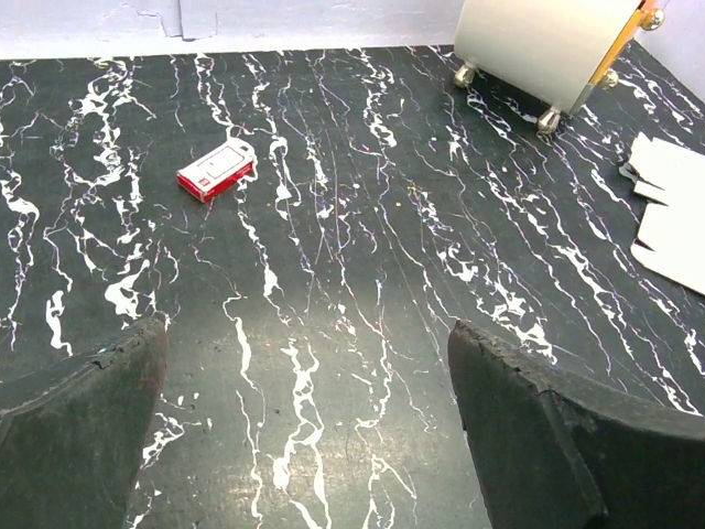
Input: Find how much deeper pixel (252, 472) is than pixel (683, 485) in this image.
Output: 272 mm
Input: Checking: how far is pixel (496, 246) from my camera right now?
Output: 505 mm
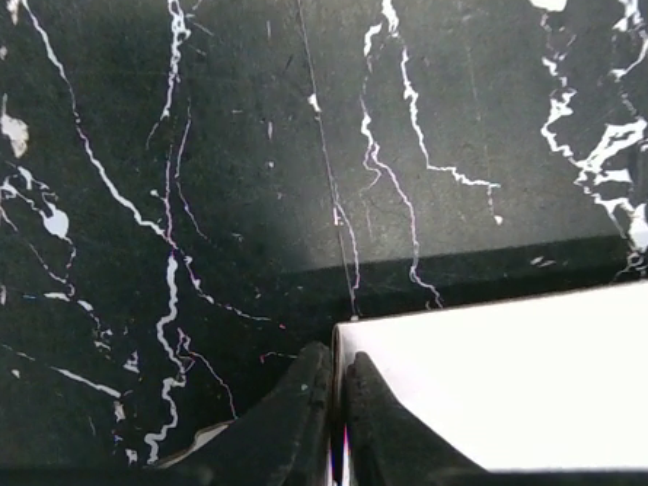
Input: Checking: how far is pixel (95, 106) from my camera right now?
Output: 149 mm
